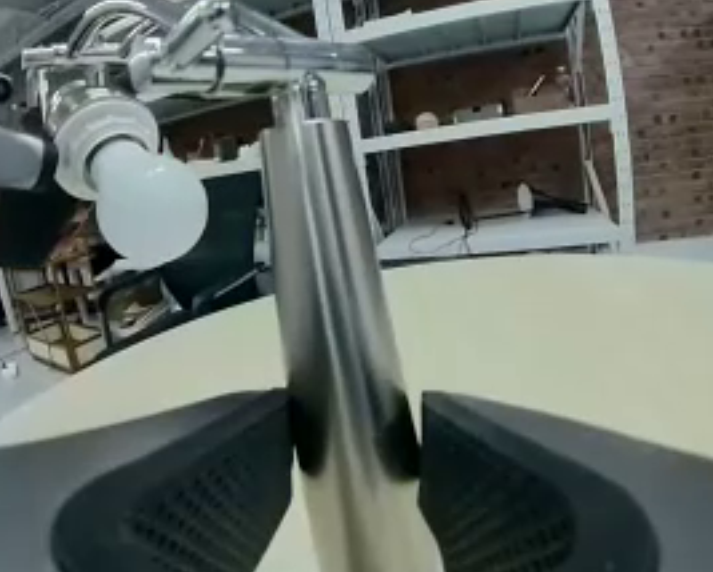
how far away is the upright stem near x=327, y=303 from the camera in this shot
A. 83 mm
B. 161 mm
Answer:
A
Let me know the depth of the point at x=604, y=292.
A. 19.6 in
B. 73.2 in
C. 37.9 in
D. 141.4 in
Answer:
A
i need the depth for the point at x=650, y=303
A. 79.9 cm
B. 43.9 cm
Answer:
B
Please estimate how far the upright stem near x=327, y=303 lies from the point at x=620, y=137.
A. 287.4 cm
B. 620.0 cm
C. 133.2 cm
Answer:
C
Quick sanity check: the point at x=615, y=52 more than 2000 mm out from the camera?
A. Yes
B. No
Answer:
B
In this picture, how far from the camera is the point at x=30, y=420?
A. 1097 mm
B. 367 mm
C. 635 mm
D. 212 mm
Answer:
B
